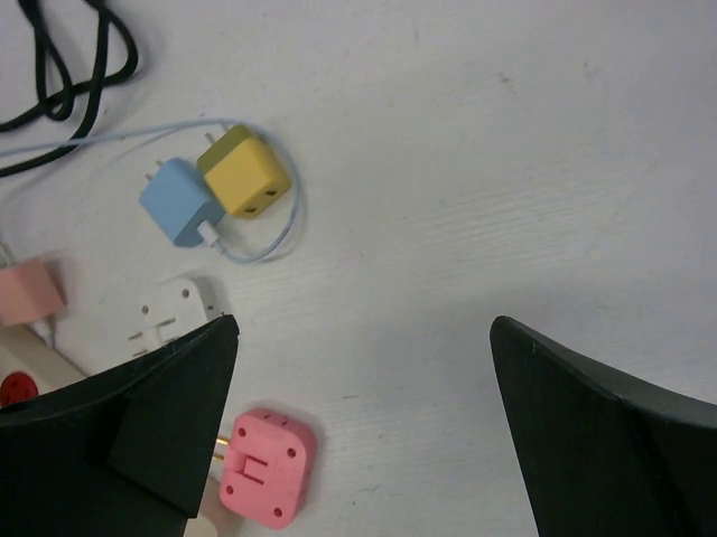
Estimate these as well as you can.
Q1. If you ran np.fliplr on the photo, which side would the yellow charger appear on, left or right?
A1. right

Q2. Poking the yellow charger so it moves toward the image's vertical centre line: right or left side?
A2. left

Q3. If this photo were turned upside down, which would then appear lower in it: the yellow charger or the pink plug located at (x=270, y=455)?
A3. the yellow charger

